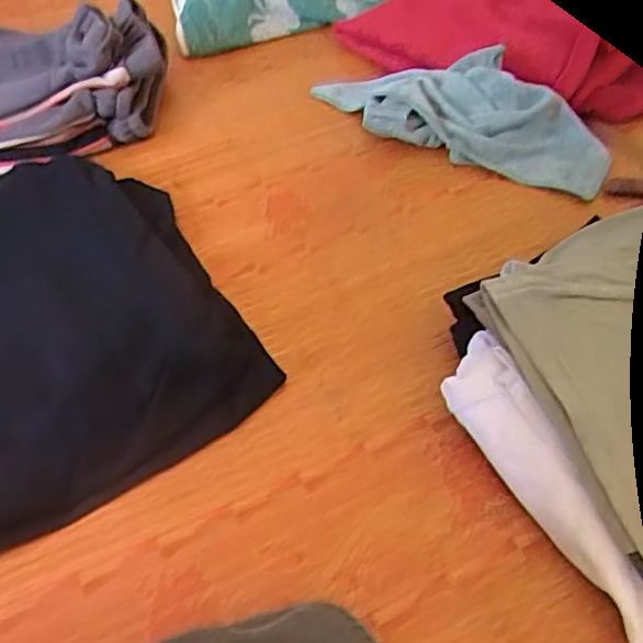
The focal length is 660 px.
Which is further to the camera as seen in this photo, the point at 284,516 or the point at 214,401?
the point at 214,401

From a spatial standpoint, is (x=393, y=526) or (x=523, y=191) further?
(x=523, y=191)

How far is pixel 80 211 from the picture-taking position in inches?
22.67

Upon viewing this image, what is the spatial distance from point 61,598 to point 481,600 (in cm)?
24.6

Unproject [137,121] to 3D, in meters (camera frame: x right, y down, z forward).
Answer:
(-0.177, -0.193, 0.639)

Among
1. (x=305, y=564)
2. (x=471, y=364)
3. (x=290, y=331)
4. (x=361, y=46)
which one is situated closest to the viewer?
(x=305, y=564)

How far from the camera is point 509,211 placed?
22.56 inches

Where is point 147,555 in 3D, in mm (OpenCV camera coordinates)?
(-107, 144, 408)

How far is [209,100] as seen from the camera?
0.692 meters

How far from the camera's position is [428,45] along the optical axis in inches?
30.98

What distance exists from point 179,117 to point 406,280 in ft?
1.027

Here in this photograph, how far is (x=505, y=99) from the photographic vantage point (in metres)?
0.609

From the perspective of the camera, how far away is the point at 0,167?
632 mm

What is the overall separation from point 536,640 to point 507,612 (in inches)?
0.77

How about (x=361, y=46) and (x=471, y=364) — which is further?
(x=361, y=46)

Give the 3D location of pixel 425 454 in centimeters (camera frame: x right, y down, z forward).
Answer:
(6.9, 8.9, 44.2)

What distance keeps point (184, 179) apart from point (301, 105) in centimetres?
15.3

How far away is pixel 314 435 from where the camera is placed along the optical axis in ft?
1.502

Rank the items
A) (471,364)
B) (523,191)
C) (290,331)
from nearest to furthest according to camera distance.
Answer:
1. (471,364)
2. (290,331)
3. (523,191)

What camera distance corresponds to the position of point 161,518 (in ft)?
1.385

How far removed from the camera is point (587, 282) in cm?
41.4

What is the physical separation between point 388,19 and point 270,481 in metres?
0.529

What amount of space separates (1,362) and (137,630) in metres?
0.222
